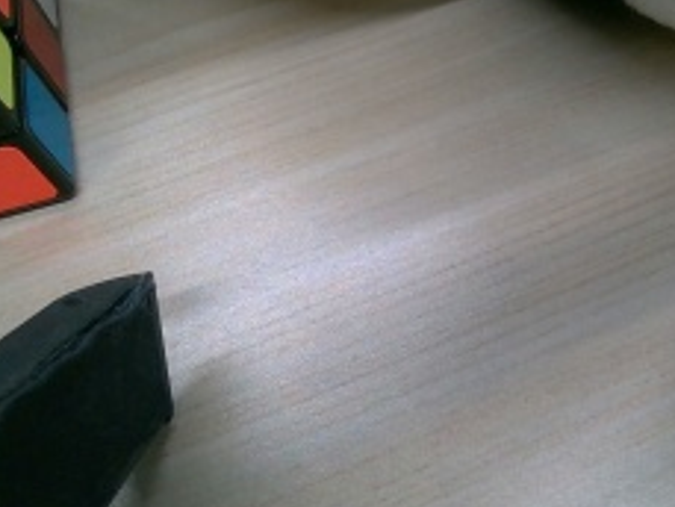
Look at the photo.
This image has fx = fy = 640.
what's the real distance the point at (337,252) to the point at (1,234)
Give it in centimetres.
roughly 6.0 cm

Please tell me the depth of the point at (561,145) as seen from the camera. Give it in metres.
I'd say 0.116 m.

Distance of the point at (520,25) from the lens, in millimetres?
Maybe 131 mm.

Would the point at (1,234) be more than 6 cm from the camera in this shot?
Yes.

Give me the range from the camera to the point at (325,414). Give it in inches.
It's about 3.9 in away.

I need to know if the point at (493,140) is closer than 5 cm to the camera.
No.

